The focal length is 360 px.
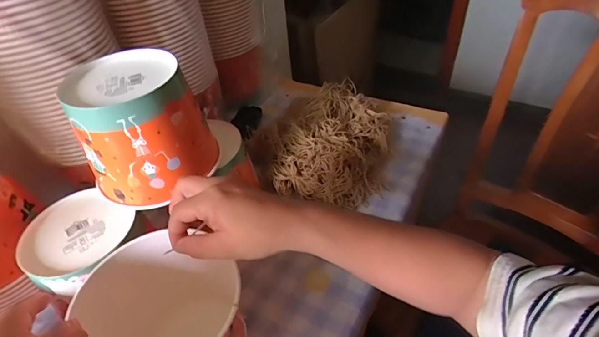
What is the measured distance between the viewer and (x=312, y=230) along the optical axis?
31.2 cm

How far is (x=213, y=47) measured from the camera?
0.741 meters

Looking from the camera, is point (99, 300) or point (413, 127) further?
point (413, 127)

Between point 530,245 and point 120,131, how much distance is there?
0.975 metres

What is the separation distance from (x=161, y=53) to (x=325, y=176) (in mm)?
299

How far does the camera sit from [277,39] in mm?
1197

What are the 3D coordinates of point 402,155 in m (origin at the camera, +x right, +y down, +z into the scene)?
(0.188, -0.024, 0.653)

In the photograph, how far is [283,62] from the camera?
1.234m

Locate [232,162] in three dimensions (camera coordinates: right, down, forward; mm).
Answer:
(-93, -9, 498)

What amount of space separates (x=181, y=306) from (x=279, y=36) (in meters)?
0.960

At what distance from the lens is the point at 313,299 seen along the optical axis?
0.482 metres

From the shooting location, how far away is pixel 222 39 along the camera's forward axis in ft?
2.412

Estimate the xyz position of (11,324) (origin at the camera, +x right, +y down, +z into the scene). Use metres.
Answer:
(-0.206, 0.112, 0.257)

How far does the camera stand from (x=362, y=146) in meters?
0.643

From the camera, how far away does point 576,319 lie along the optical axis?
0.261m

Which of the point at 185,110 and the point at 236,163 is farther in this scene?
the point at 236,163

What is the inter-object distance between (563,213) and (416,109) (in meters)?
0.419

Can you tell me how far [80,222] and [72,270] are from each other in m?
0.071

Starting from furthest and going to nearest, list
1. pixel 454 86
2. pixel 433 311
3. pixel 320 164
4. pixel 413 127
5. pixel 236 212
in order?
pixel 454 86 > pixel 413 127 > pixel 320 164 > pixel 433 311 > pixel 236 212

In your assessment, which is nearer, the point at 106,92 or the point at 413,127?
the point at 106,92

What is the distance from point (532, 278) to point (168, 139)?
1.252ft

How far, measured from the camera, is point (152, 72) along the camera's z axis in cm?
42.0

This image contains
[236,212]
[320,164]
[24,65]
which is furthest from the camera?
[320,164]
